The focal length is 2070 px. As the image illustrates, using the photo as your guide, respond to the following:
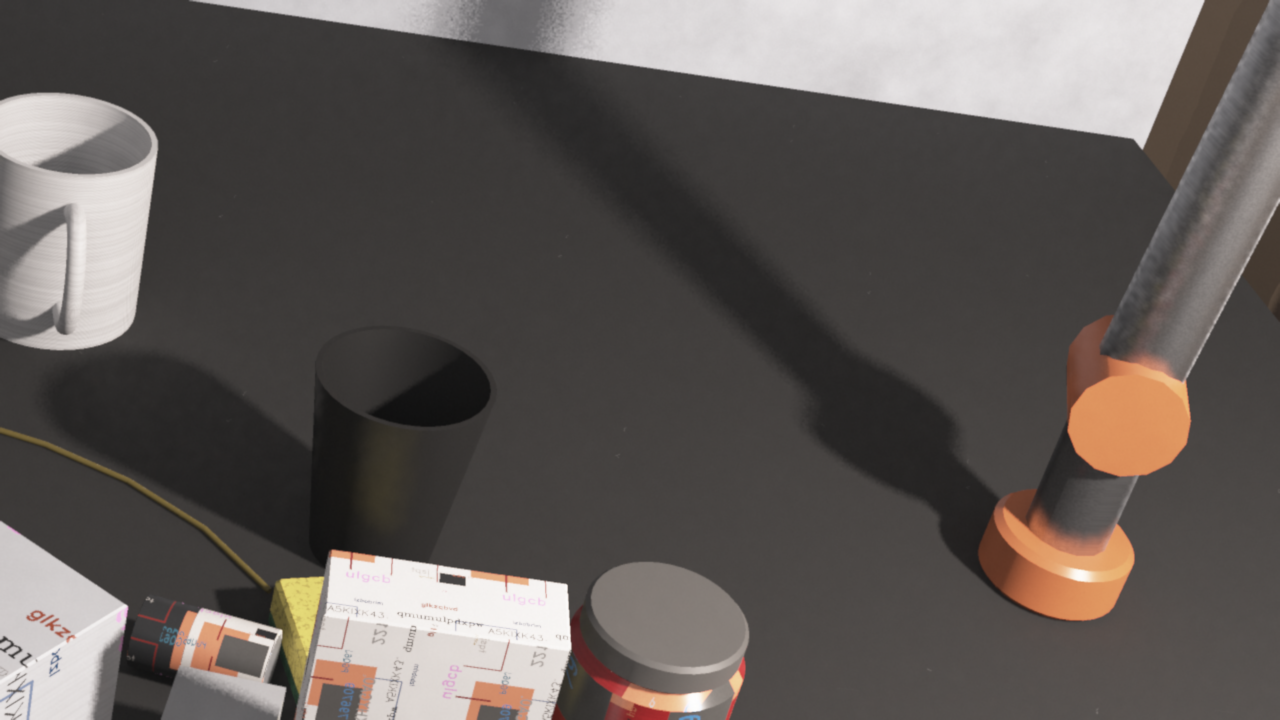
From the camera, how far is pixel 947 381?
132.2 centimetres

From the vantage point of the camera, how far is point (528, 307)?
4.176ft

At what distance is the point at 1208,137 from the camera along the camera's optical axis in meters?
1.015

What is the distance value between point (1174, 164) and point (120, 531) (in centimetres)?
268.5

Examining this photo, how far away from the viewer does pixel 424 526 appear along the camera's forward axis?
1.000m

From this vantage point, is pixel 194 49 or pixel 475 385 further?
pixel 194 49

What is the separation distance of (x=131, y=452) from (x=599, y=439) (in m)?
0.262

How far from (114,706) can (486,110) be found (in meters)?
0.681

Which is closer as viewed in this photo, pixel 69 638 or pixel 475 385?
pixel 69 638

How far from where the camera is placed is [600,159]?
1.467m

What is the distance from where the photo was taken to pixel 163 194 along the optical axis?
1280 millimetres

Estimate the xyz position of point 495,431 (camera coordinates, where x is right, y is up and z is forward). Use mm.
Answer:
(-80, -40, 1152)

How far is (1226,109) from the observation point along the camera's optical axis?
100.4 centimetres

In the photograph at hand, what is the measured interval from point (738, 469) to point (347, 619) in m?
0.473

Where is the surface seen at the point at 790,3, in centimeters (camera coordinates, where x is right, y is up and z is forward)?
(11.7, 27.8, 161.4)

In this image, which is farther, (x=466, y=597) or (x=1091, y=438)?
(x=1091, y=438)

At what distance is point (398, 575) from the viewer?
0.761 m
